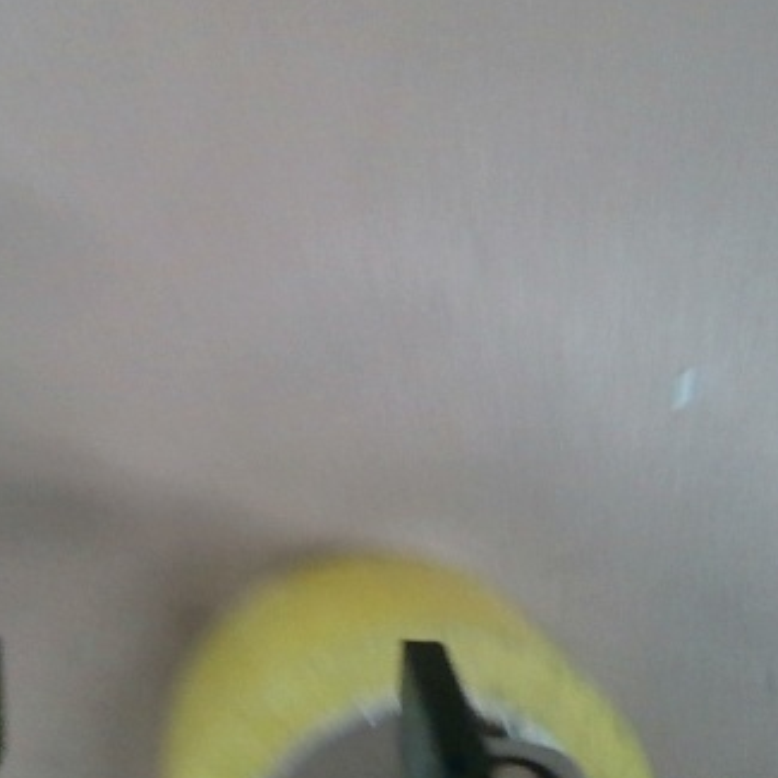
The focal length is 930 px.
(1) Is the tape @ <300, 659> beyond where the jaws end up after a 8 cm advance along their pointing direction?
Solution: No.
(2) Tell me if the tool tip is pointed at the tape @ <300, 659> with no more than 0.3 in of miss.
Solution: No.
